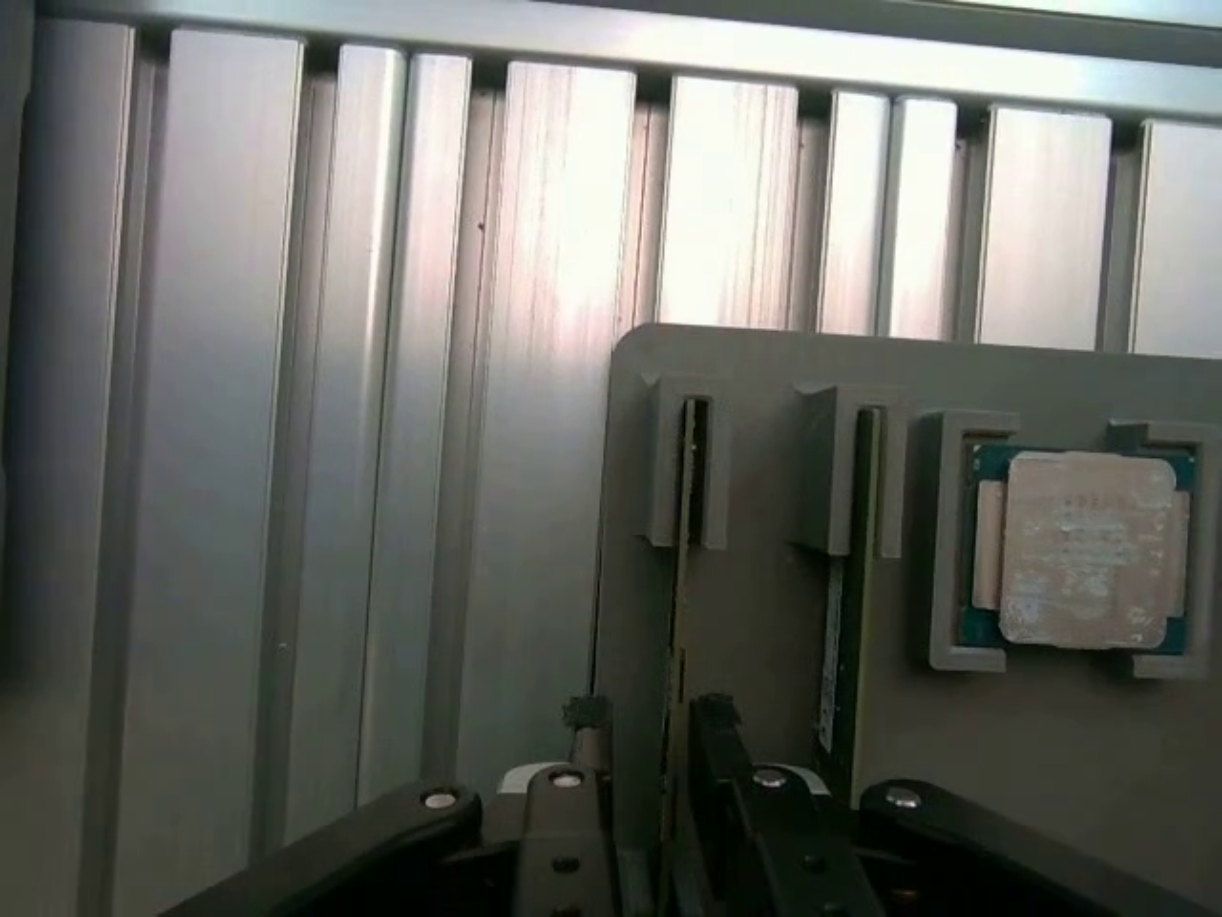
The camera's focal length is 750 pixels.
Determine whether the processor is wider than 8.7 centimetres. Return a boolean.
false
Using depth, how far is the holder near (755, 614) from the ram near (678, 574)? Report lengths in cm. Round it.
3
